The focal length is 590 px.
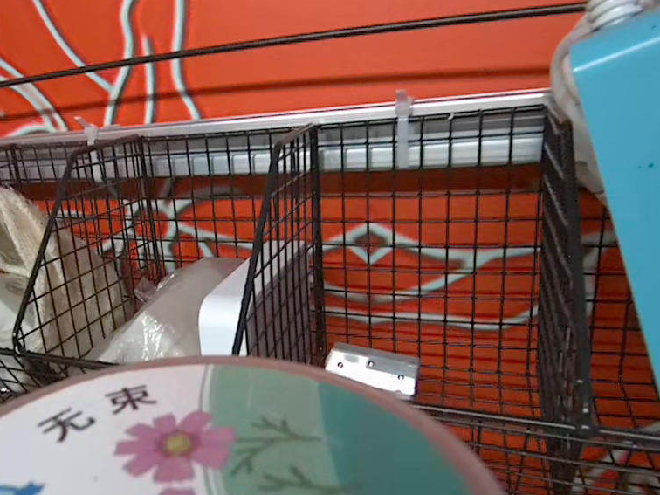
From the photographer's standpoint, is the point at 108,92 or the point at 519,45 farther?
the point at 108,92

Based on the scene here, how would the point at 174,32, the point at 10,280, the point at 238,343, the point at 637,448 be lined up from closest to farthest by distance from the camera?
1. the point at 637,448
2. the point at 238,343
3. the point at 10,280
4. the point at 174,32

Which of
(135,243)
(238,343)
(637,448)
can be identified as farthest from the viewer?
(135,243)

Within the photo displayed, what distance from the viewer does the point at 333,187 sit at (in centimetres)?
37.4

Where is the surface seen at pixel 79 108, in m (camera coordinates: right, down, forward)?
(-0.182, -0.094, 0.402)

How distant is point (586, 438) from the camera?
0.637 ft

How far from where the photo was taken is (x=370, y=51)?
1.180 feet

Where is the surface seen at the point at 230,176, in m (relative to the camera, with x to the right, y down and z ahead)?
(-0.069, -0.043, 0.387)

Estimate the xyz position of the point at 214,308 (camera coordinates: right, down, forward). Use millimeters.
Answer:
(-51, 24, 249)

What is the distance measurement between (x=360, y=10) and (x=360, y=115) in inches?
2.44

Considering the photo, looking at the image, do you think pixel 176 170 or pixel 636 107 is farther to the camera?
pixel 176 170

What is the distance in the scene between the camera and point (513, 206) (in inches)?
14.23

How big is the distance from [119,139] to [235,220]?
0.09 meters

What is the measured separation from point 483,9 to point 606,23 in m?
0.14

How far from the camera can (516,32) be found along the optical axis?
34.4cm

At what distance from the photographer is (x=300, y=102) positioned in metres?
0.38

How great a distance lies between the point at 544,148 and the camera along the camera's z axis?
1.039 ft

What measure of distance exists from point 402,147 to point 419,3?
2.98 inches

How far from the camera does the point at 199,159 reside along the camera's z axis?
35.8 centimetres

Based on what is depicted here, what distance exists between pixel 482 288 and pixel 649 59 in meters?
0.19

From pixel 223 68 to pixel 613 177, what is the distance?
0.24 metres

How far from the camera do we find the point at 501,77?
351mm
